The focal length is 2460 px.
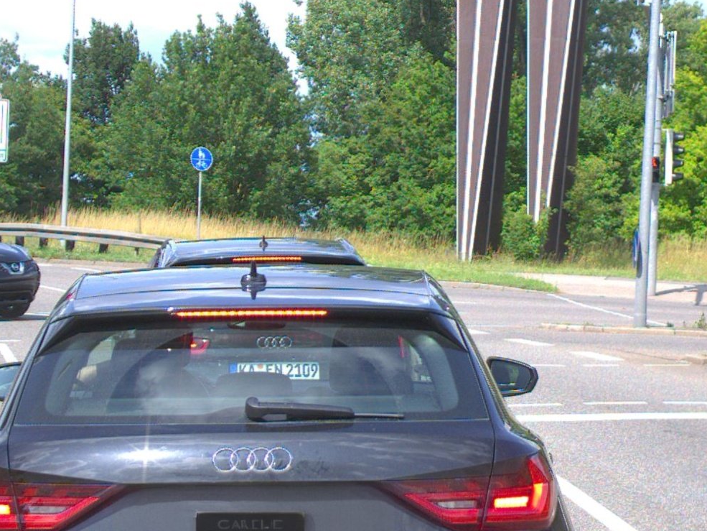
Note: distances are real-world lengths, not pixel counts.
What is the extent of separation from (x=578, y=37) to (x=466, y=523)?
58501mm

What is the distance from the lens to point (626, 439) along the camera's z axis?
17.5 meters

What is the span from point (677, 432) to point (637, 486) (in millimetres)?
3813

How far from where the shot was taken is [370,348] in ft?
21.9

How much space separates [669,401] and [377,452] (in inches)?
595

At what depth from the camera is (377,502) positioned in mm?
6068

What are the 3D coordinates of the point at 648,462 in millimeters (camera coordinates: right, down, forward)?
(1901, 1258, 15830)

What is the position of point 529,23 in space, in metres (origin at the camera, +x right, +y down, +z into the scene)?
(4.65, -6.36, 65.04)

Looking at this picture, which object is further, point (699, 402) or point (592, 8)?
point (592, 8)

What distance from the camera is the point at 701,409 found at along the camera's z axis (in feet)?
66.0

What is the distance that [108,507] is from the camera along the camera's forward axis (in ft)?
20.1

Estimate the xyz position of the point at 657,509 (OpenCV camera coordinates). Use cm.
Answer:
(164, 130, 1322)

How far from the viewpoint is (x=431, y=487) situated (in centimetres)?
614

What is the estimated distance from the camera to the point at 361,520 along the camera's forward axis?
6.21 m

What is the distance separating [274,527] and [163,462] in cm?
40

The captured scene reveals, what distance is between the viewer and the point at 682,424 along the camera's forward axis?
61.3ft

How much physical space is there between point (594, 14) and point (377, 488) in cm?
5863

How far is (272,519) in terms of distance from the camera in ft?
20.4

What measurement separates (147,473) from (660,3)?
126ft
